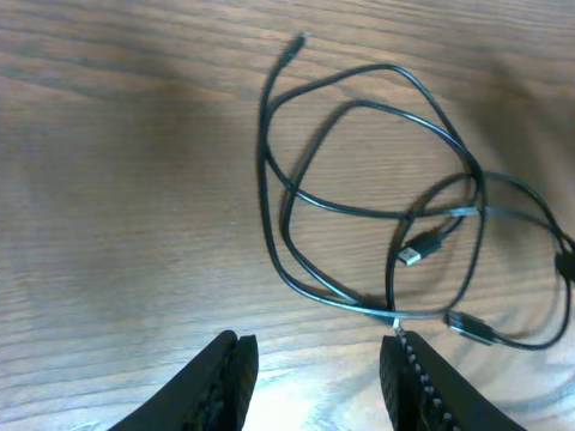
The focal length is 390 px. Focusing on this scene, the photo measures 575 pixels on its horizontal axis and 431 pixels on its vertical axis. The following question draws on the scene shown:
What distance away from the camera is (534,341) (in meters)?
0.30

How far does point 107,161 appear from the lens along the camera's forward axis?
0.24 metres

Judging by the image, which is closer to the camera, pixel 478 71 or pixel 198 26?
pixel 198 26

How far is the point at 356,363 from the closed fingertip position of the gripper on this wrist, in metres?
0.18

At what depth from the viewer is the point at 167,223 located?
0.789ft

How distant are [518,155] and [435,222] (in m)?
0.12

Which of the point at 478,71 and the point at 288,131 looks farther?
the point at 478,71

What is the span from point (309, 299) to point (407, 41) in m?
0.23

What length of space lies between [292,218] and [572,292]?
0.27 m

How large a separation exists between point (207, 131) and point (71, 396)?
16.8 centimetres

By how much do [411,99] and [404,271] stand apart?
13.8cm

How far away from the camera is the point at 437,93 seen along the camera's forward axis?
316mm

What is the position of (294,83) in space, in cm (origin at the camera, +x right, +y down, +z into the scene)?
(0.5, -9.5, 27.9)

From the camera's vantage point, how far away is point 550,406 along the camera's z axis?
0.977 ft

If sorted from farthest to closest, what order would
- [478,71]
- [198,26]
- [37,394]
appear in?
[478,71]
[198,26]
[37,394]

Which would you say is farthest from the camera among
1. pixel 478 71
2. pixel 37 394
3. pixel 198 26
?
pixel 478 71

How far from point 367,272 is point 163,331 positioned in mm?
137

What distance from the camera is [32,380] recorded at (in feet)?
0.69

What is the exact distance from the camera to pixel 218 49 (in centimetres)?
26.8

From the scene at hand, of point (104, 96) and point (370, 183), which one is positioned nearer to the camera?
point (104, 96)

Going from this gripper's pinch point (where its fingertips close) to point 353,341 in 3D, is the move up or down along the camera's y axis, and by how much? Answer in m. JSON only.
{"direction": "down", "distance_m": 0.052}

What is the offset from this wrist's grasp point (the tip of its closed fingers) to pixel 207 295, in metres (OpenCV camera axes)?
(-0.055, 0.014, 0.145)

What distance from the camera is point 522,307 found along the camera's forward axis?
306mm

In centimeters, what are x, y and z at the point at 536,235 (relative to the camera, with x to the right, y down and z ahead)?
(21.8, 1.7, 32.3)

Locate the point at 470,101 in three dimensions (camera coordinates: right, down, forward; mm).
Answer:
(159, -100, 325)

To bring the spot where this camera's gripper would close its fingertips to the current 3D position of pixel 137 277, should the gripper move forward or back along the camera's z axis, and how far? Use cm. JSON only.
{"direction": "forward", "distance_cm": 13.6}

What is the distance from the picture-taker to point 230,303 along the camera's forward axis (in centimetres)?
24.3
